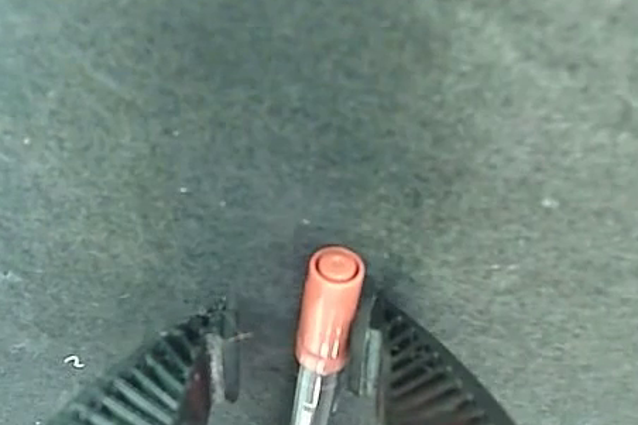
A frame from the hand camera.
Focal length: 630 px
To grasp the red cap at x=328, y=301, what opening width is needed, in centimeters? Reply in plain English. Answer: From the image, the width of the red cap at x=328, y=301 is estimated at 1.1 centimeters.
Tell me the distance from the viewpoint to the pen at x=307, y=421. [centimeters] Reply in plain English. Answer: The depth of the pen at x=307, y=421 is 14.3 centimeters.
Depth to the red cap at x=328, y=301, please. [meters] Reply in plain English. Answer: The red cap at x=328, y=301 has a depth from the camera of 0.119 meters.
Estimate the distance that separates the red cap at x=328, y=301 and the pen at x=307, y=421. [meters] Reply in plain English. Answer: The direct distance between the red cap at x=328, y=301 and the pen at x=307, y=421 works out to 0.038 meters.
